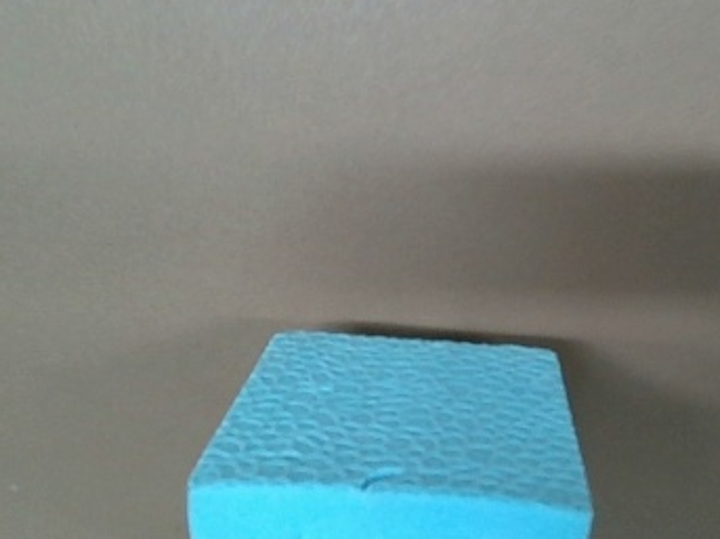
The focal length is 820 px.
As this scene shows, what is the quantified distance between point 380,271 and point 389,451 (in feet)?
0.25

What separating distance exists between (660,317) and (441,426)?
0.08 meters

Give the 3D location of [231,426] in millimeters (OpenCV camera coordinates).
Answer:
(-21, 26, 137)

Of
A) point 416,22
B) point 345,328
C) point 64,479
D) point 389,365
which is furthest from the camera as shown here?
point 64,479

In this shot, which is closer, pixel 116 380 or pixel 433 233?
pixel 433 233

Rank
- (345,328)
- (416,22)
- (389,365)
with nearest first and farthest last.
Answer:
(389,365), (416,22), (345,328)

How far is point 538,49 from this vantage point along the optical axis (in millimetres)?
177

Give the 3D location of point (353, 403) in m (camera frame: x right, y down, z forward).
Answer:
(-0.001, 0.024, 0.144)

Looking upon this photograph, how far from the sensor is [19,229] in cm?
21.8

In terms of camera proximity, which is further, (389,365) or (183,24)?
(183,24)

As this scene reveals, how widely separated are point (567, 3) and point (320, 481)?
11.6 cm

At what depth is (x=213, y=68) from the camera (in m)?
0.20

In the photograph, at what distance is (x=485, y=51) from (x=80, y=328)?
0.412 feet

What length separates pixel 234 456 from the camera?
127 millimetres

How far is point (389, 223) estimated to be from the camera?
195 millimetres

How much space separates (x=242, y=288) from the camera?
208 mm

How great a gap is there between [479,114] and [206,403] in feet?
0.34

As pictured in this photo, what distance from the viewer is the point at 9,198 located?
0.709ft

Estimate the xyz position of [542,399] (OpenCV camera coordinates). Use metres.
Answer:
(0.034, 0.024, 0.148)

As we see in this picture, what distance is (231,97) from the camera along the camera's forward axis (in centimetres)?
19.6

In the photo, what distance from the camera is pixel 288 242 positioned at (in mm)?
202

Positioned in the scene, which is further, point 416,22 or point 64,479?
point 64,479

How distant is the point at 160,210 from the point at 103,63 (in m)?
0.04
